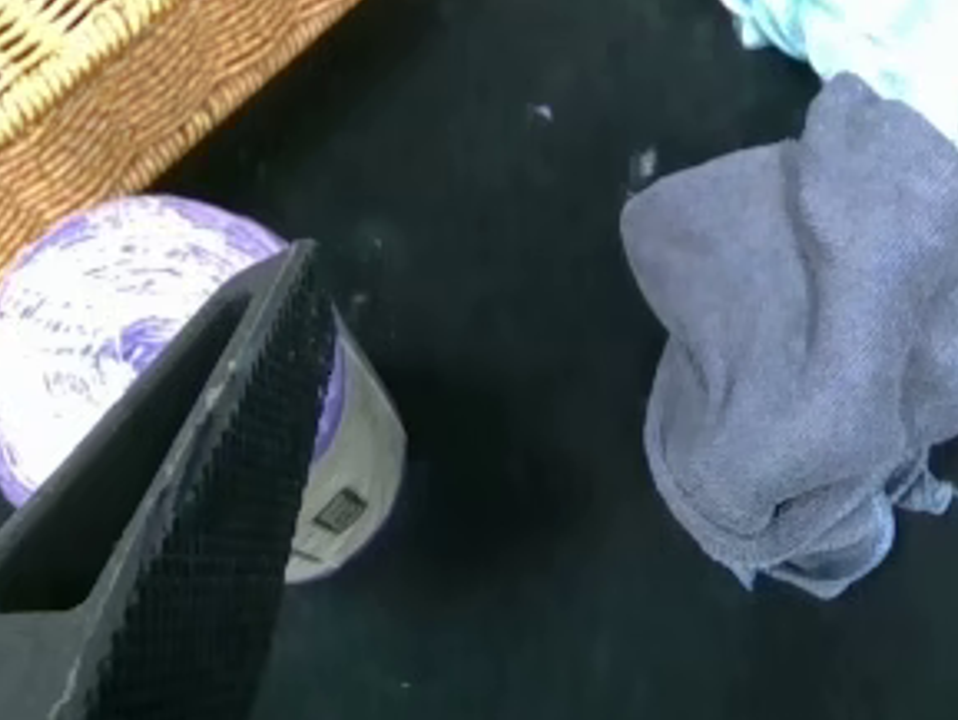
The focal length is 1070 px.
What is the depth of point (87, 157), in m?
0.274
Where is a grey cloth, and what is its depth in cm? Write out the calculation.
Pixel: (803, 240)
Endpoints: (780, 145), (861, 576)
Span in the image = √((861 - 780)² + (576 - 145)²) = 439 px
Actual span ≈ 11.6 cm
Depth = focal length × actual span / span in the image = 1070 × 11.6 / 439 = 28.3 cm
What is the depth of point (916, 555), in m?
0.297
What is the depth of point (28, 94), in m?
0.241
